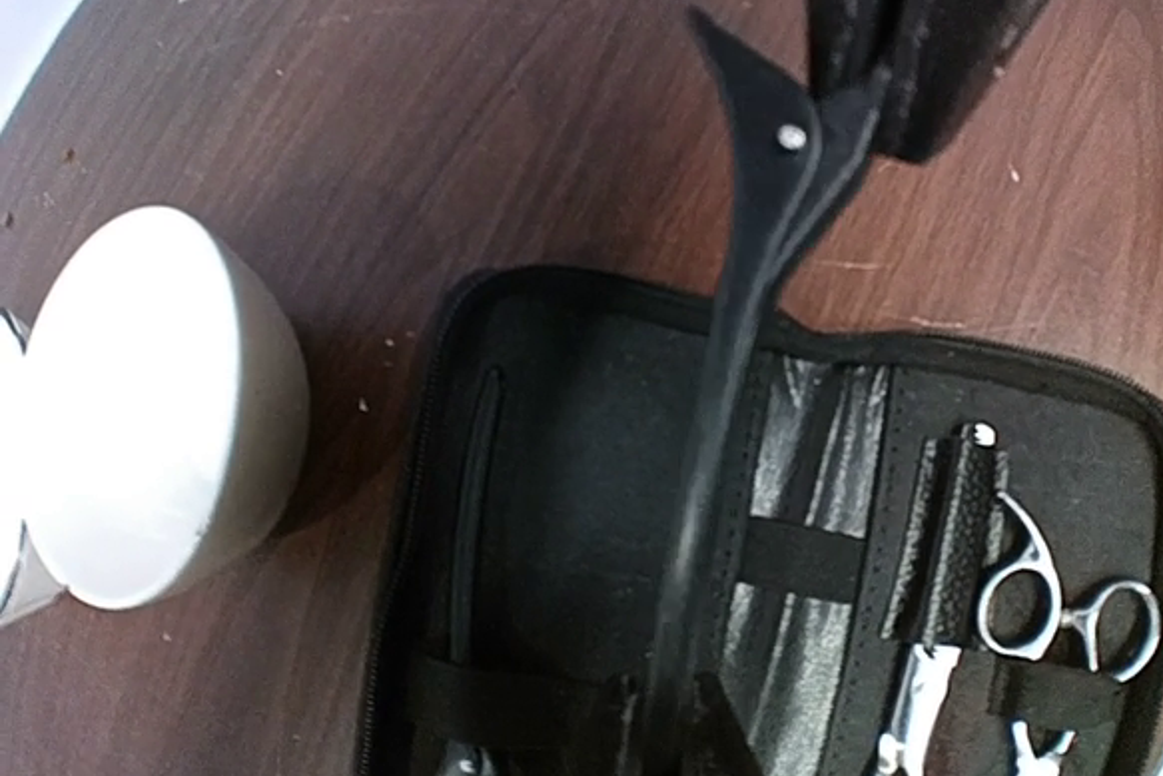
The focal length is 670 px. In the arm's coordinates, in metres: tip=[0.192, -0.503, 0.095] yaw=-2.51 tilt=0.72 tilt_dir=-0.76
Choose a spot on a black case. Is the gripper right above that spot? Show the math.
Black case: at (543, 489)
Spot straight below the gripper: (704, 640)
Error right in the image ~ -0.038 m
Error up in the image ~ 0.038 m
Image right, in the arm's axes = (cos(yaw), sin(yaw)) = (cos(-2.51), sin(-2.51)) = (-0.807, -0.590)
Image up, in the arm's axes = (-sin(yaw), cos(yaw)) = (0.590, -0.807)
Move = error right * image right + error up * image up = -0.038 * (-0.807, -0.590) + 0.038 * (0.590, -0.807) = (0.053, -0.008) m
New position = tip + move = (0.192, -0.503) + (0.053, -0.008) = (0.245, -0.511) m
Distance to move = sqrt(0.053**2 + (-0.008)**2) = 0.054 m
Lined up (within 0.02 m)? 0.054 >= 0.02, so no
